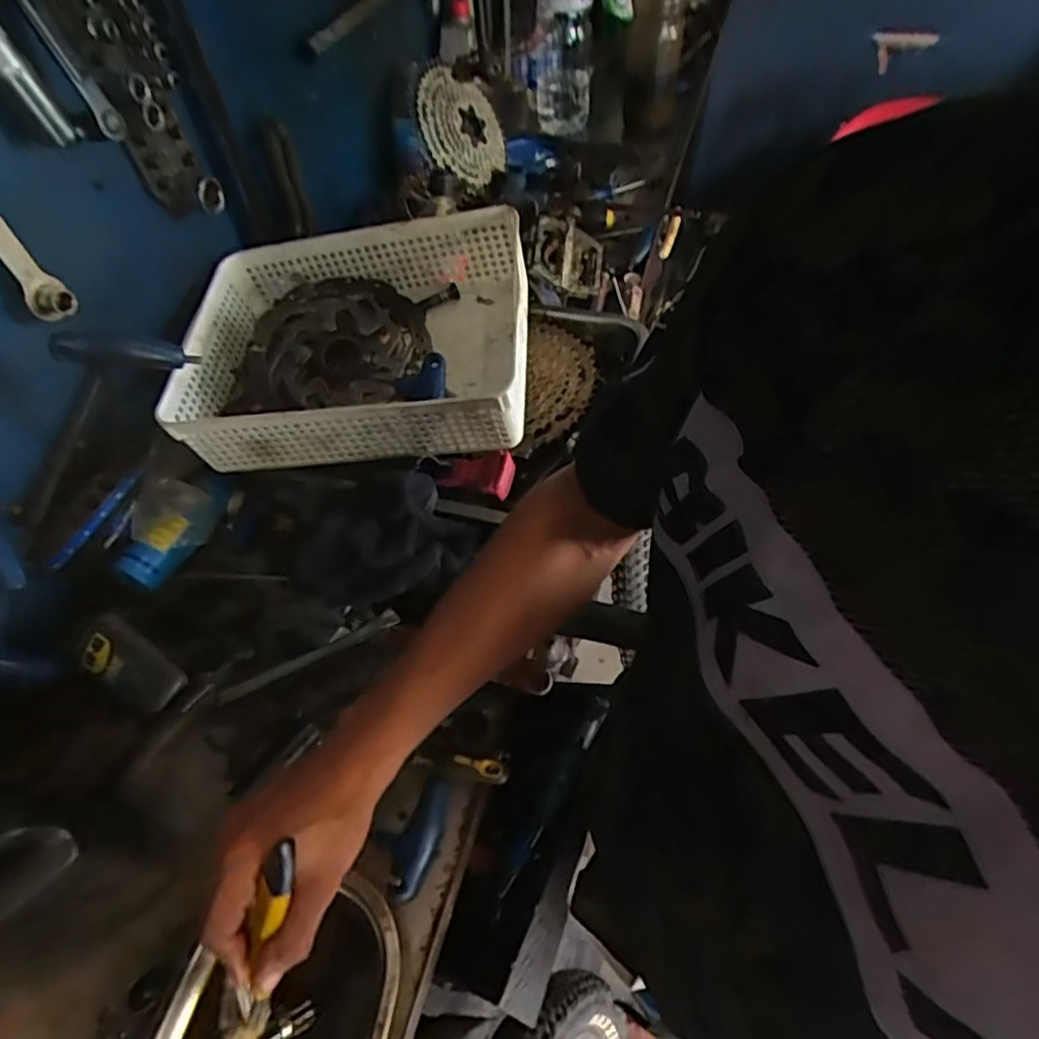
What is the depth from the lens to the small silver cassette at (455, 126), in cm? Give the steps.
Edge pixels: (432, 65), (485, 187)
Real size across the view ≈ 20.0 cm
Size in the image = sqrt((485 - 432)^2 + (187 - 65)^2) = 133 px
Focal length ≈ 660 px
Distance = focal length * real size / size in the image = 660 * 20.0 / 133 = 99.2 cm
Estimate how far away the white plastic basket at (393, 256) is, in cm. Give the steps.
Edge pixels: (155, 408), (526, 373)
Real size across the view ≈ 36.4 cm
Size in the image = sqrt((526 - 155)^2 + (408 - 373)^2) = 373 px
Distance = focal length * real size / size in the image = 660 * 36.4 / 373 = 64.4 cm
